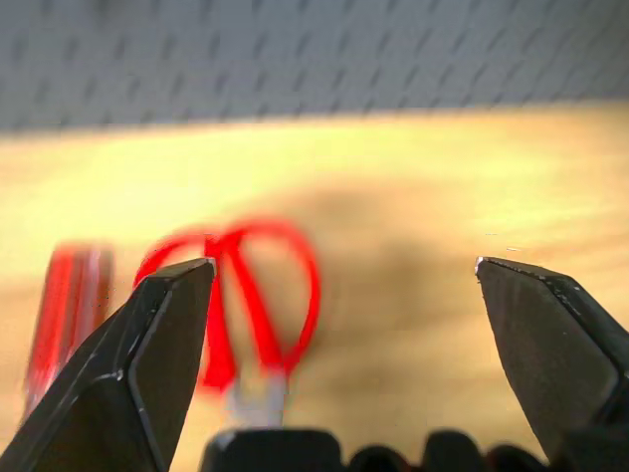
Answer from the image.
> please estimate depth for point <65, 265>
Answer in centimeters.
18.1 centimeters
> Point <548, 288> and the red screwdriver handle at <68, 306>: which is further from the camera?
the red screwdriver handle at <68, 306>
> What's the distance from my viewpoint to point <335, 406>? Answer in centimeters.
15.8 centimeters
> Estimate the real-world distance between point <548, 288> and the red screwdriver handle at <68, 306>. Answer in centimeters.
18.1 centimeters
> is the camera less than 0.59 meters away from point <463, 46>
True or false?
true
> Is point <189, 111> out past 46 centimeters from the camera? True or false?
false
